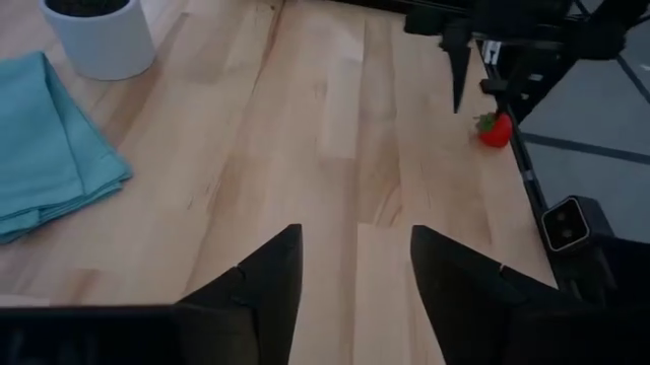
**Question:** If I poke the light blue cloth @ 64,170 on its right side, will it slide toward the centre of the photo?
**Answer:** No.

**Question:** Which half, bottom or top, does the larger red fruit @ 493,126 occupy after the frame is given a three-quarter turn anticlockwise?
**Answer:** Bottom.

**Question:** To push the larger red fruit @ 493,126 off the nearer of the photo's left and right edges, which side of it do I poke, right or left?
**Answer:** Left.

